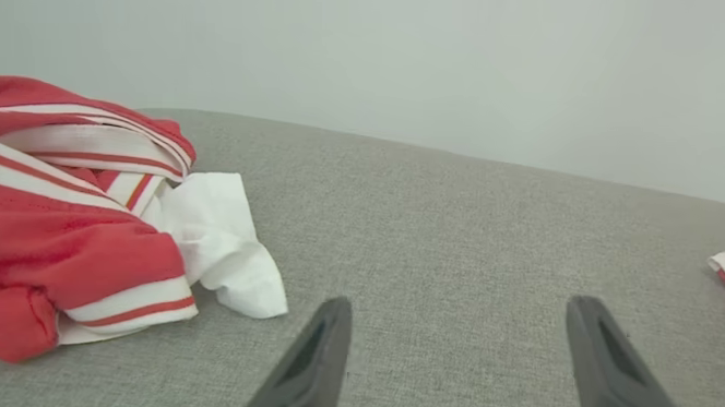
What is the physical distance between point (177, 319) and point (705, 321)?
0.256m

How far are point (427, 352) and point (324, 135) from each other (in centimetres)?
28.0

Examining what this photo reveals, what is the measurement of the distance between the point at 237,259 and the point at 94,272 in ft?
0.175

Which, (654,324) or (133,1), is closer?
(654,324)

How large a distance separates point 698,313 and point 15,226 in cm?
31.5

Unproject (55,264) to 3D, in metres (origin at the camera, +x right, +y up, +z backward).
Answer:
(-0.118, -0.025, -0.221)

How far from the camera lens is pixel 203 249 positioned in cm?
23.1

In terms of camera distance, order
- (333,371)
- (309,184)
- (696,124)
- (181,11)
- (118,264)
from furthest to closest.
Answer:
(181,11) > (696,124) > (309,184) > (118,264) > (333,371)

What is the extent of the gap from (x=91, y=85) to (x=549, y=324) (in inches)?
25.26

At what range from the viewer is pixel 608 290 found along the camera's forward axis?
267mm

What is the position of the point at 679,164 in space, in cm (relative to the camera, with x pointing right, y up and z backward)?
(36.1, 5.0, -56.9)

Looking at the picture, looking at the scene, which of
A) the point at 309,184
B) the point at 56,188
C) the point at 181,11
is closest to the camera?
the point at 56,188

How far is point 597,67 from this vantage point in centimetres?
55.7

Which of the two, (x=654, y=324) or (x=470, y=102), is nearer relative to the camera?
(x=654, y=324)

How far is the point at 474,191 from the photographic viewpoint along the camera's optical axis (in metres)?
0.376

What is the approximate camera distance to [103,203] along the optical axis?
0.253m

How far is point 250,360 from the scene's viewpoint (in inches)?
8.71

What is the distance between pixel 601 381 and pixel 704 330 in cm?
21.6

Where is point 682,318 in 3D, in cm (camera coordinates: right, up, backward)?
(16.7, -5.8, -24.7)

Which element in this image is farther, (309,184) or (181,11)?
(181,11)

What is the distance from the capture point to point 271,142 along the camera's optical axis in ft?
1.443

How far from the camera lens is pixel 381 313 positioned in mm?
247

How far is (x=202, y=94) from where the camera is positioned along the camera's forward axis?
2.209 ft
